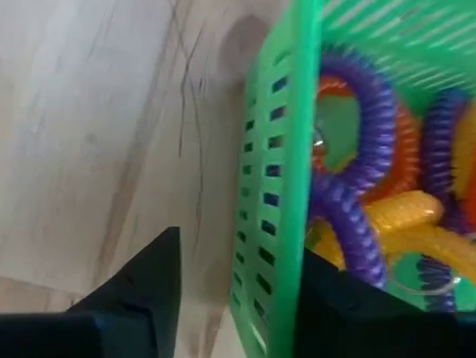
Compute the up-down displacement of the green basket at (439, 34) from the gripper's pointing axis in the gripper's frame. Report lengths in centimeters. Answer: 6.0 cm up
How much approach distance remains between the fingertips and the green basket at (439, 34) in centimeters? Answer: about 1.8 cm
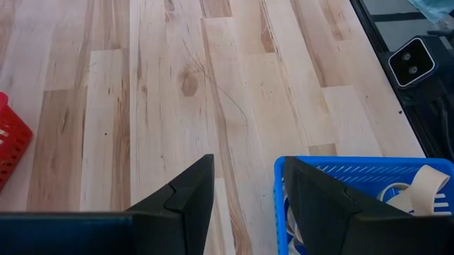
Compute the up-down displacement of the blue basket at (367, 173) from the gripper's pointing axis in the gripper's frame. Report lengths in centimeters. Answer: 5.0 cm down
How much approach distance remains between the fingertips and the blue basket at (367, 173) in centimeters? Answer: about 7.8 cm
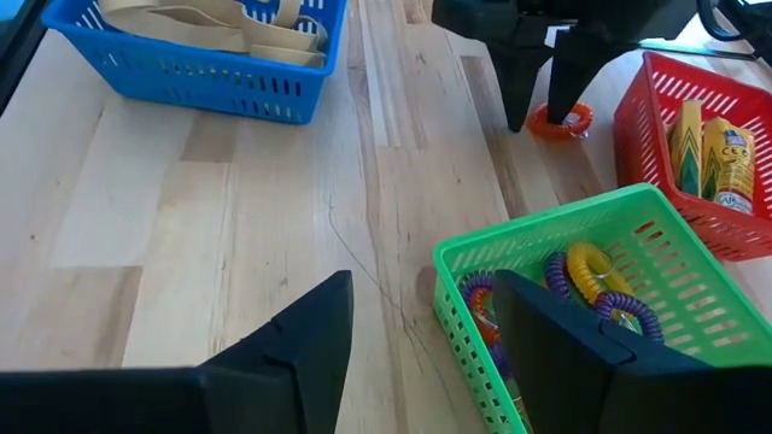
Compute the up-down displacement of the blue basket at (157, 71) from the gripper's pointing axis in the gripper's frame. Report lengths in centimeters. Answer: 5.6 cm up
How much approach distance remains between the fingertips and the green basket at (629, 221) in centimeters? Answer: about 12.7 cm
